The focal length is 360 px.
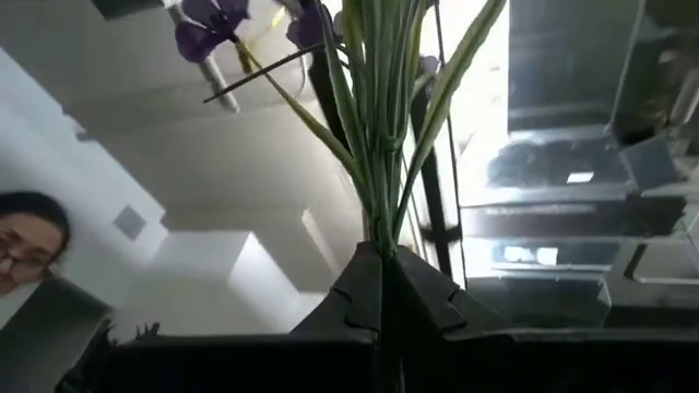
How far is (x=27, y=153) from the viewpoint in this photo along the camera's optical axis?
2.66 metres

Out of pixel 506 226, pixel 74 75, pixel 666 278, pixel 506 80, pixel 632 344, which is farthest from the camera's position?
pixel 666 278

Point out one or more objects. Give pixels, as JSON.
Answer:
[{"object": "purple spray", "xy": [376, 236]}]

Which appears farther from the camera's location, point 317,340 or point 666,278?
point 666,278

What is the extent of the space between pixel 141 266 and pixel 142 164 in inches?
40.98

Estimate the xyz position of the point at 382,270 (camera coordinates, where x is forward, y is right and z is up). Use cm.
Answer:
(8.7, 0.7, -1.8)

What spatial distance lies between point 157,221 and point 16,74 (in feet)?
5.40

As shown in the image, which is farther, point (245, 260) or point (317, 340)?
point (245, 260)

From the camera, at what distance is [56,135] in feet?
9.33

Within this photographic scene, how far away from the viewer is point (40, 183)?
2.73 m

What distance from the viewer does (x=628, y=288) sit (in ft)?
10.56

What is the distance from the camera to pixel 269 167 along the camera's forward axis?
2.94 m

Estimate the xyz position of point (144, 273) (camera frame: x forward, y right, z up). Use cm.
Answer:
(346.1, -209.6, -77.0)

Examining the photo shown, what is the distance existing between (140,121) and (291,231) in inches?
62.03

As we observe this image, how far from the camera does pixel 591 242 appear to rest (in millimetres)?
2247

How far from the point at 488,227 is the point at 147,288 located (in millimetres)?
3103

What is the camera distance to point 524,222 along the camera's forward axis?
2240mm

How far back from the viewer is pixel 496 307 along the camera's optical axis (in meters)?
3.11
